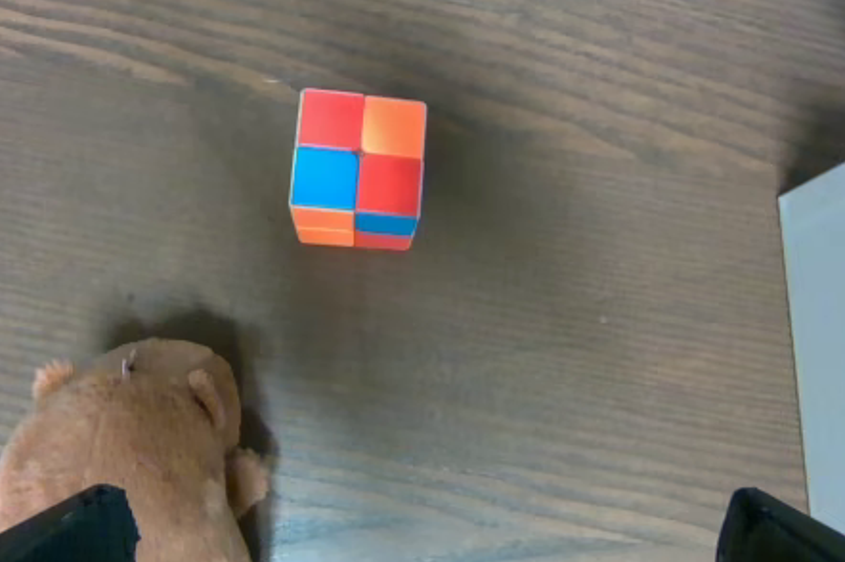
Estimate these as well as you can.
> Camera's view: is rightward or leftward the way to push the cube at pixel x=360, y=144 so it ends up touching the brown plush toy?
leftward
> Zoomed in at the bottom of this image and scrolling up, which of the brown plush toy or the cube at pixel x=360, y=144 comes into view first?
the brown plush toy
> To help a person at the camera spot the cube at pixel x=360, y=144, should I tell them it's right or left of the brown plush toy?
right
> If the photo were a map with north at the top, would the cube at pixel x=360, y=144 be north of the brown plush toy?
yes
